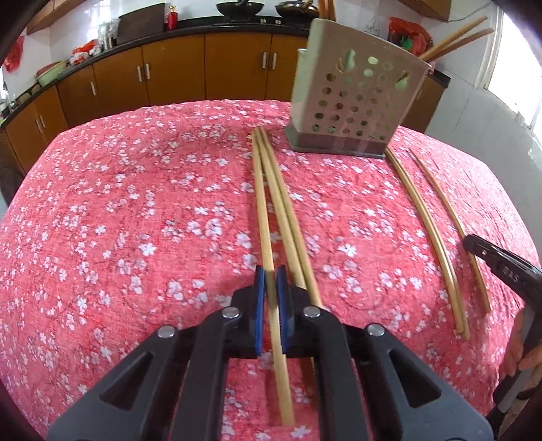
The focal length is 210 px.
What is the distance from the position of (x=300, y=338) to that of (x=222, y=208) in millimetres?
118

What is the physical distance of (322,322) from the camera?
0.07 metres

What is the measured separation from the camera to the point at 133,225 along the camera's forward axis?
139 mm

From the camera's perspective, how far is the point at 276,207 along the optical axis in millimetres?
161

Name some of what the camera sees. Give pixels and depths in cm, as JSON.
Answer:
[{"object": "tablecloth", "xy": [136, 203], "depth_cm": 15.2}, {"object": "perforated holder", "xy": [356, 101], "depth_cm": 16.9}]

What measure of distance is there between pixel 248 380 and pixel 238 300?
0.06m

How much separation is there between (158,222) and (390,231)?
0.19m

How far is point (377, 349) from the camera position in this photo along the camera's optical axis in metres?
0.05

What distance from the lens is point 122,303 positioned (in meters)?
0.10

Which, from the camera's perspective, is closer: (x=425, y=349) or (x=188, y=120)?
(x=425, y=349)

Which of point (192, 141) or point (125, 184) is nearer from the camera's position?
point (125, 184)

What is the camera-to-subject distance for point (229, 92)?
43.30 inches

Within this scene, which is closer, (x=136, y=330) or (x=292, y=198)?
(x=136, y=330)

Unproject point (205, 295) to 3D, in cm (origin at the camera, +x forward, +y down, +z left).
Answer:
(11.8, 4.5, 4.0)

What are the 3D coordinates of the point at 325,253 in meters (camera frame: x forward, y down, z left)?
(0.146, 0.023, -0.040)

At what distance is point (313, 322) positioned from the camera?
0.215 ft

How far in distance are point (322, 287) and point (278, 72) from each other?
1313 mm

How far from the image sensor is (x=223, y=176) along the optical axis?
18.2cm
